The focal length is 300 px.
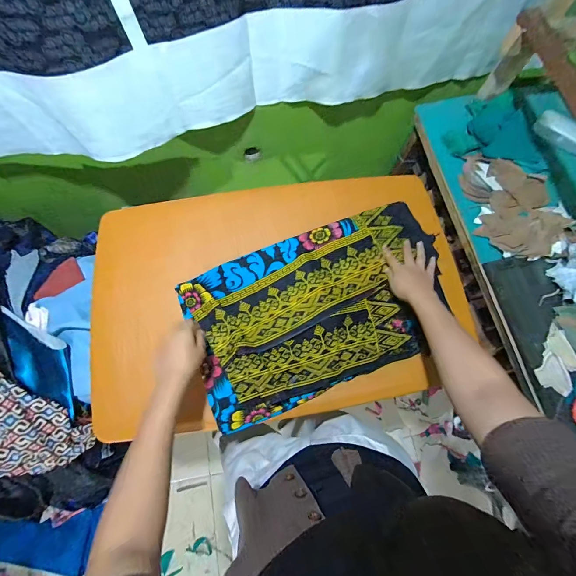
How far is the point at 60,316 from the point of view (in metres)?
0.662

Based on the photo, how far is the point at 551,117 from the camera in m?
0.805

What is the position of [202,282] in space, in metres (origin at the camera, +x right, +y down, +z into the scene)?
(-0.167, -0.010, 0.587)

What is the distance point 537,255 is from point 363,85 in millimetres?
623

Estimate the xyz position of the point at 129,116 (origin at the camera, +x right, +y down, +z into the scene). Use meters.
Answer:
(-0.389, -0.420, 0.737)

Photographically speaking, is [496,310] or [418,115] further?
[418,115]

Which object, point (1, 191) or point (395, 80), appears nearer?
point (395, 80)

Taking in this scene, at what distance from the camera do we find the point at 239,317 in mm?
576

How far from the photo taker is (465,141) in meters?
0.831

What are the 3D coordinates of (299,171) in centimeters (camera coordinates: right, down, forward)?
(4.2, -43.8, 112.9)

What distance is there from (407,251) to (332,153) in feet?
2.036

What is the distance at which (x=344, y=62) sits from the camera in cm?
75.4

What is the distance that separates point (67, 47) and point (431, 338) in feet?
2.655

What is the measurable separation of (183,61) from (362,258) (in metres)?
0.588

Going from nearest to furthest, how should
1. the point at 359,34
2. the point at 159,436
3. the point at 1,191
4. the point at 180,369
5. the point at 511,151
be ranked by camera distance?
the point at 159,436
the point at 180,369
the point at 359,34
the point at 511,151
the point at 1,191

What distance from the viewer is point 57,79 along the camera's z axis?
61.7 centimetres

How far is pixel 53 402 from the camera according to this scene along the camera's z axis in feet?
2.305

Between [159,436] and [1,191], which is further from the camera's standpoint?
[1,191]

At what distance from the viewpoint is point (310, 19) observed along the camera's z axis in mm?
658

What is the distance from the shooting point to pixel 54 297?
69.1 centimetres

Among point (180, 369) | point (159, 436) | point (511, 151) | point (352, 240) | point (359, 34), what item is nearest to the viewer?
point (159, 436)

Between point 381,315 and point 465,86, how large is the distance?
2.693 ft

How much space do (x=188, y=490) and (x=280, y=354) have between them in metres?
0.914
